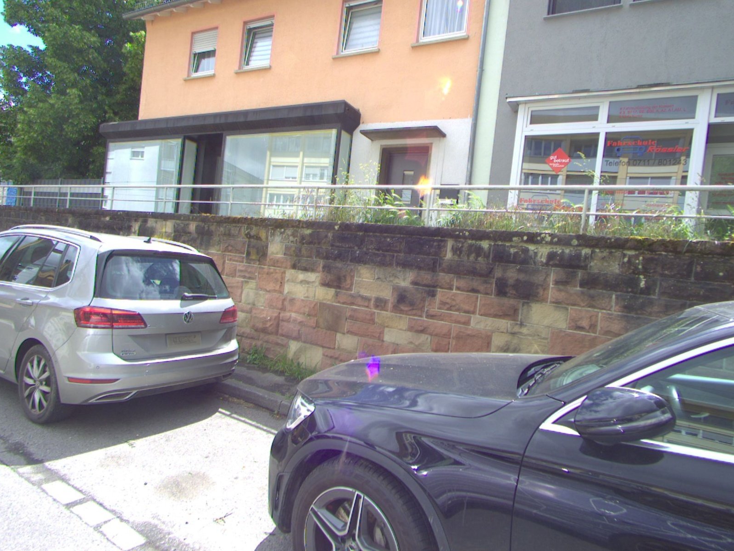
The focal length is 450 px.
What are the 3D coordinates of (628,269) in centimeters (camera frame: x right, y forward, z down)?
(218, 370, -5)

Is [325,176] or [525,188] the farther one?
[325,176]

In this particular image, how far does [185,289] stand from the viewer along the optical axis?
13.6 feet

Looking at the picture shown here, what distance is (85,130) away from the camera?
1456cm

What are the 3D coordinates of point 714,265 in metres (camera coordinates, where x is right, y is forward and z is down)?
(2.65, 3.37, -0.08)

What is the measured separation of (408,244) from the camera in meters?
4.81

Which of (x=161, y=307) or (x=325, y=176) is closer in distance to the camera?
(x=161, y=307)

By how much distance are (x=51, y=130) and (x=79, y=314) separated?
13675mm

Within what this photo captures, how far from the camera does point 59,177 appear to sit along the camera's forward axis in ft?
52.3

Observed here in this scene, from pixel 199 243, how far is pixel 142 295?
3.00 meters

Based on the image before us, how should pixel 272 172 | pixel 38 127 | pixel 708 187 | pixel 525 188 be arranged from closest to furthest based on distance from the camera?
pixel 708 187 → pixel 525 188 → pixel 272 172 → pixel 38 127

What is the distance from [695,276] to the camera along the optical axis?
11.4 ft

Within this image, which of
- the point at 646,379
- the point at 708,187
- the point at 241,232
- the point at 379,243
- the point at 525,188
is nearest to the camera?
the point at 646,379

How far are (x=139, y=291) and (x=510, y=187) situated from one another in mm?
3476

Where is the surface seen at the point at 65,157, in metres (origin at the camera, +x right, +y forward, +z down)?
(-9.56, 14.79, -3.60)

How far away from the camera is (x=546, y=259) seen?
4063mm

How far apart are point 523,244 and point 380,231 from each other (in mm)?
1541

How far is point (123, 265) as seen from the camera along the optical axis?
3880mm

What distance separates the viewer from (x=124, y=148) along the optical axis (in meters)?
13.4

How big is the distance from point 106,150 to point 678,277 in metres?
16.4

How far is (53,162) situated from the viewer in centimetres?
1670

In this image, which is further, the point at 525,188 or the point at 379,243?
the point at 379,243

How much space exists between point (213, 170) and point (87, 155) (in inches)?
257
